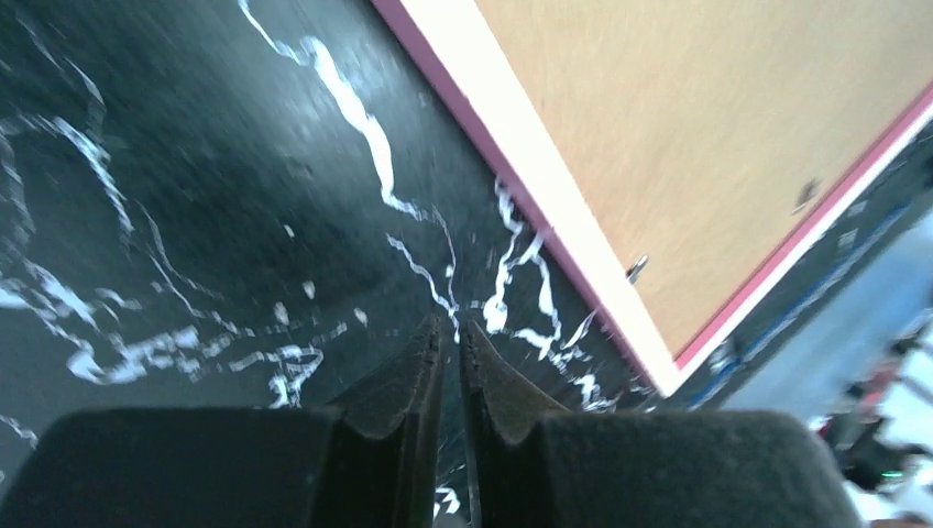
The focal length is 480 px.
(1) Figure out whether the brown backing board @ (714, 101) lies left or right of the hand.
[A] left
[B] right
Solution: B
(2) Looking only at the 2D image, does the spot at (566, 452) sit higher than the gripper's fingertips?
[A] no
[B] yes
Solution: A
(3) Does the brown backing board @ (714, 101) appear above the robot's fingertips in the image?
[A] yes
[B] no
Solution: A
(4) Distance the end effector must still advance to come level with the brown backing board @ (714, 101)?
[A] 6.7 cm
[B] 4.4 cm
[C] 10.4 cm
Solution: C
